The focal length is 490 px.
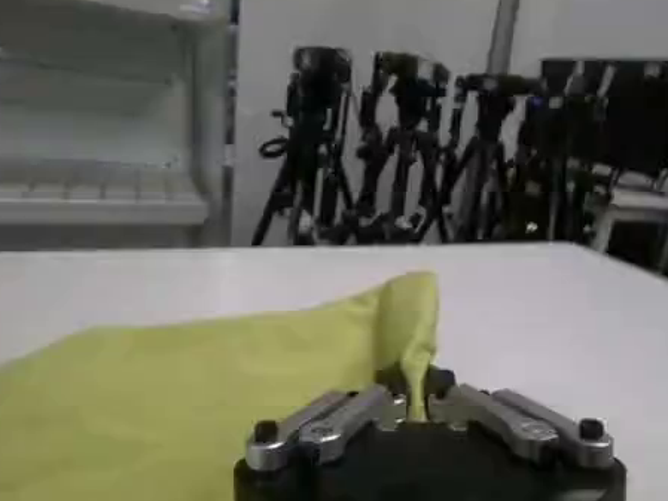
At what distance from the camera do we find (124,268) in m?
0.453

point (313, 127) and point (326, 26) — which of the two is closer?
point (313, 127)

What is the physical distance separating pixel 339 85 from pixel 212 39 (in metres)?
0.259

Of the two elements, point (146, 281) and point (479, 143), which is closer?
point (146, 281)

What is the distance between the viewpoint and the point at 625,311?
47.4 cm

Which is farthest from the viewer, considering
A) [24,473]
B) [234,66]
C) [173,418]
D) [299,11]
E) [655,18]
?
[655,18]

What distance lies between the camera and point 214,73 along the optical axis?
36.10 inches

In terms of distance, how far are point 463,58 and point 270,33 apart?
2.354 ft

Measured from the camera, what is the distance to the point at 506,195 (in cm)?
137.4

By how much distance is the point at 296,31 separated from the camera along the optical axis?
1493 mm

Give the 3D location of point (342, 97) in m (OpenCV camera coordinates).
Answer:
(0.021, -0.316, 1.022)

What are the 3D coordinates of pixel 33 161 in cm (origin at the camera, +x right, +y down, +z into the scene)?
(-64.7, -19.3, 113.1)

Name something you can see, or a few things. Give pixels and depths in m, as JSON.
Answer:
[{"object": "tripods", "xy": [412, 141], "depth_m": 1.269}, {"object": "T-shirt", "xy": [158, 402], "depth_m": 0.271}]

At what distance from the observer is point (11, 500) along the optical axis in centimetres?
21.0

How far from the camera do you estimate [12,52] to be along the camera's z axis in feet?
3.641

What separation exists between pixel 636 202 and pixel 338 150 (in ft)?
3.279

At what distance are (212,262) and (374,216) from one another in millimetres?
809

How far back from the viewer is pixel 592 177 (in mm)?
1352
